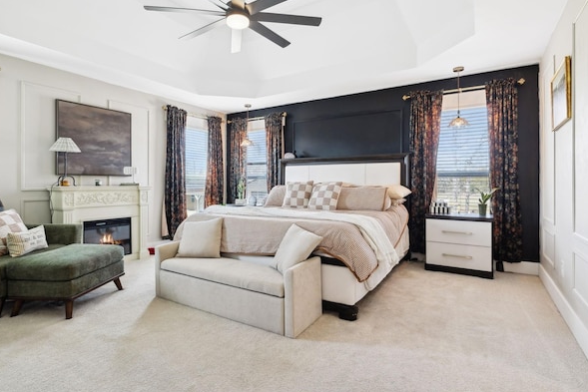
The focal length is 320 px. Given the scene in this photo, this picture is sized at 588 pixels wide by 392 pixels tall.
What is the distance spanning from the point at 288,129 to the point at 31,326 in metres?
4.62

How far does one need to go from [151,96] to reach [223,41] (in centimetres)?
160

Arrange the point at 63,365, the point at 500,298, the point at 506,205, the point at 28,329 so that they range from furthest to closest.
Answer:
the point at 506,205
the point at 500,298
the point at 28,329
the point at 63,365

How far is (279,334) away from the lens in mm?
2402

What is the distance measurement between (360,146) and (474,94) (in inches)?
68.7

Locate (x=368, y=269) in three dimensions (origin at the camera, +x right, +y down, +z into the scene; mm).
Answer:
(628, 621, 2653)

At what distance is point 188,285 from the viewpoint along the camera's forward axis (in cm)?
293

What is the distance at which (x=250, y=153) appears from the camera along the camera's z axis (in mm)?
6540

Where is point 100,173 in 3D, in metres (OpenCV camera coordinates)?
(-2.83, -0.33, 4.65)

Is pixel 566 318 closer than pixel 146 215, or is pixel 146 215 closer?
pixel 566 318

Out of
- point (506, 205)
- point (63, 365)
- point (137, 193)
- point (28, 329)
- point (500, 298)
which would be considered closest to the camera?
point (63, 365)

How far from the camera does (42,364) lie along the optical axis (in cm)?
202

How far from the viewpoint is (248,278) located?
255 cm

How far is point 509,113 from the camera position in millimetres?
4049

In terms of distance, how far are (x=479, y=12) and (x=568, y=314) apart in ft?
8.77

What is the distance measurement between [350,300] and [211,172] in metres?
4.49

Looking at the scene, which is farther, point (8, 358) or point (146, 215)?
point (146, 215)

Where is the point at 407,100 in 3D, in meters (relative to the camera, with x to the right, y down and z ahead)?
(1.73, -1.46, 4.81)

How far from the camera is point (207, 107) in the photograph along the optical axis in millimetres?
6181

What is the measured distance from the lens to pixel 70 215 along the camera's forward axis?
13.2ft

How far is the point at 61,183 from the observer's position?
4172 mm

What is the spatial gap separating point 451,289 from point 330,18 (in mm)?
3605

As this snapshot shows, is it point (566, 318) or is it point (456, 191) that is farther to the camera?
point (456, 191)
